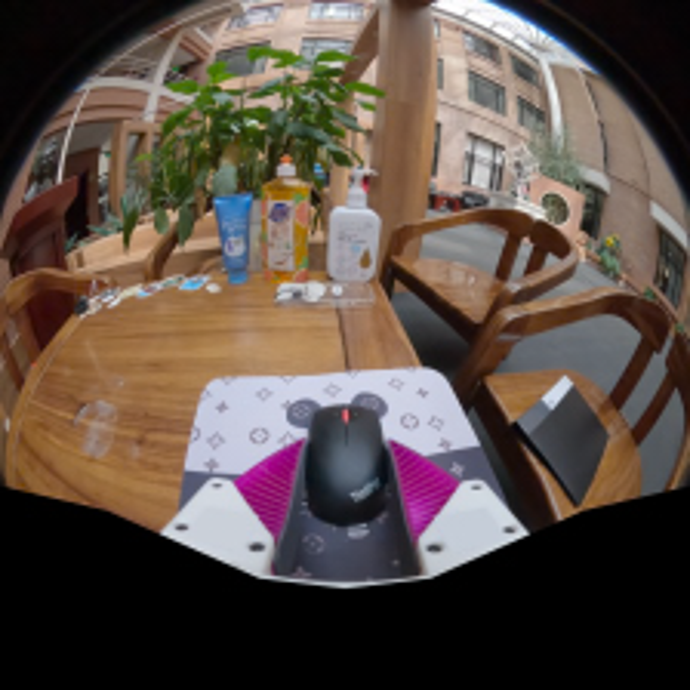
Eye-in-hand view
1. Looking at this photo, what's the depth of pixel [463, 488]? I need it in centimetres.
9.5 centimetres.
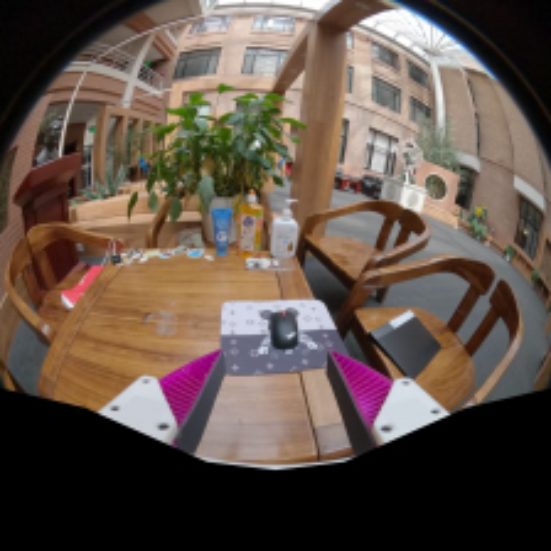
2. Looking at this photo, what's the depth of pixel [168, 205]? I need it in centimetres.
111.5 centimetres.
